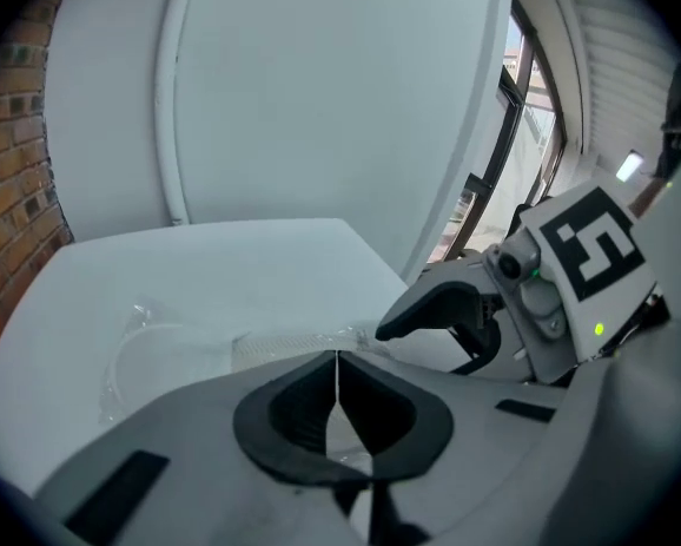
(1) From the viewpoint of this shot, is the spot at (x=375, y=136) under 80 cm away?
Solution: yep
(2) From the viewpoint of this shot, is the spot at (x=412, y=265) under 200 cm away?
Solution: yep
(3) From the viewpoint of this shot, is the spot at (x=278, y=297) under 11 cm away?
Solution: nope
